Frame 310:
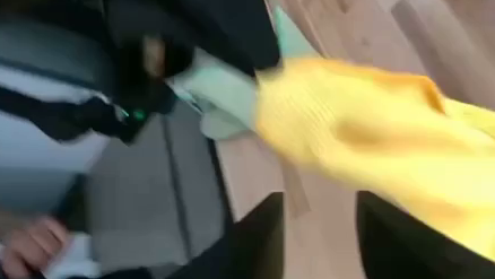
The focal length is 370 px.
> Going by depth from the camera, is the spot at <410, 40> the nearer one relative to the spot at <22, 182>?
yes
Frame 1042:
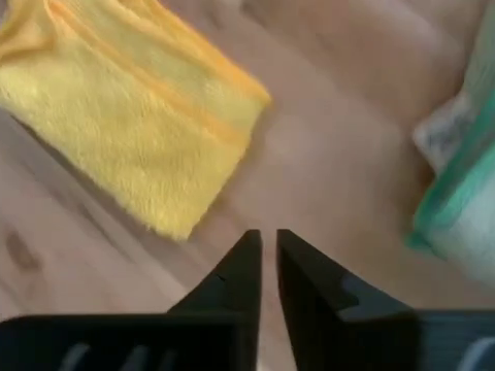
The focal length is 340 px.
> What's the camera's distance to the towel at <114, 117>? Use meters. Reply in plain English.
0.18 metres from the camera.
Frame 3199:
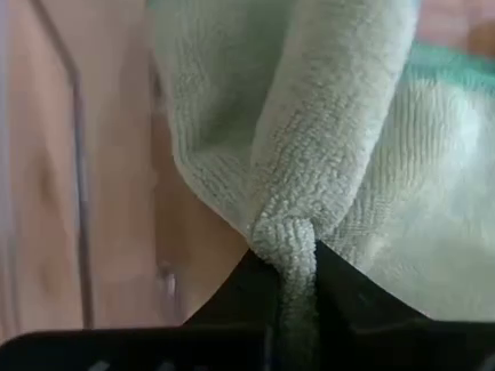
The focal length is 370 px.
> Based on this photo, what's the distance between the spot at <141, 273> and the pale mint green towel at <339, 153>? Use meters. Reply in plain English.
About 0.09 metres apart.
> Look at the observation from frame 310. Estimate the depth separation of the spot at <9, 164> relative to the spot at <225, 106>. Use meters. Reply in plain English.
Approximately 3.00 metres.
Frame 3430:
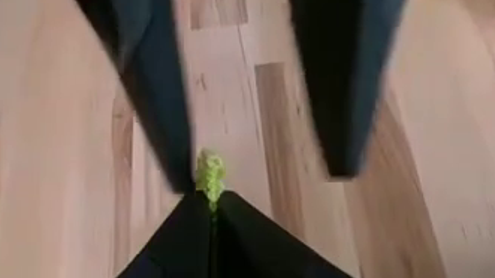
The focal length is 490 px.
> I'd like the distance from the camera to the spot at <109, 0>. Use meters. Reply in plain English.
I'd estimate 0.10 metres.
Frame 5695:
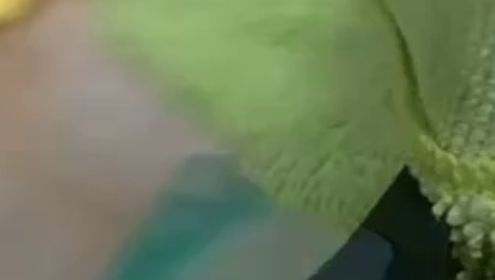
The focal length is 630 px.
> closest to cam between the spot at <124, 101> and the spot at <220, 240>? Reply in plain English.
Closer: the spot at <220, 240>
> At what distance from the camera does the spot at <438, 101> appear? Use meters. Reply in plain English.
About 0.08 metres.
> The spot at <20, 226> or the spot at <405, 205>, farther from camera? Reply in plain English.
It's the spot at <20, 226>.
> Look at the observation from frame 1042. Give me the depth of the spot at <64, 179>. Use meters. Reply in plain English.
Roughly 0.20 metres from the viewpoint.
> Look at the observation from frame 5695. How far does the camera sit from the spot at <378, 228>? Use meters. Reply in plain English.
I'd say 0.07 metres.
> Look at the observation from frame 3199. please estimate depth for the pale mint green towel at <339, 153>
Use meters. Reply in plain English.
Roughly 0.09 metres.
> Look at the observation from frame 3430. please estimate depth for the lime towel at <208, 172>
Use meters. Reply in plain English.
Depth: 0.11 metres.
